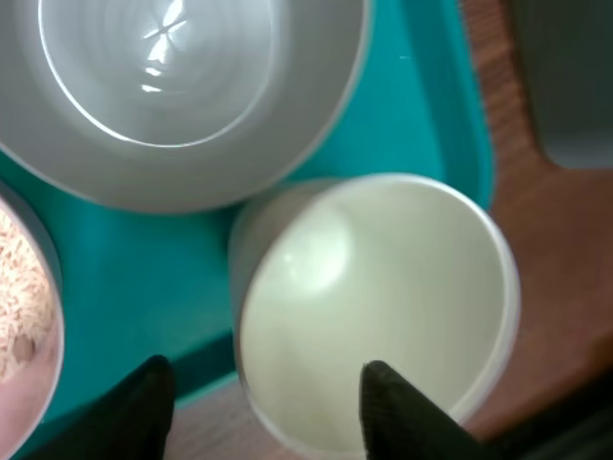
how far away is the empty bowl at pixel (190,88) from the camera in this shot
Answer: Roughly 159 millimetres.
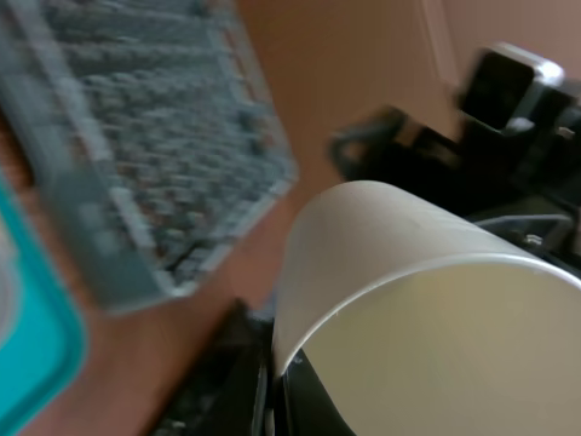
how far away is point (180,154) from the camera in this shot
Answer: Roughly 616 millimetres.
